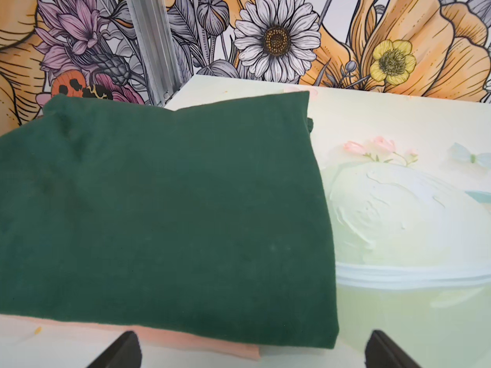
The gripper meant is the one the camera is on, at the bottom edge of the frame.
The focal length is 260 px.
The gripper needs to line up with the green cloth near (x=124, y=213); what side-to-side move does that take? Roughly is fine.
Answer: 0.09 meters left.
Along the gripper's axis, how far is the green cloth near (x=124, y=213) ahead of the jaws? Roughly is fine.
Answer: 0.10 meters.
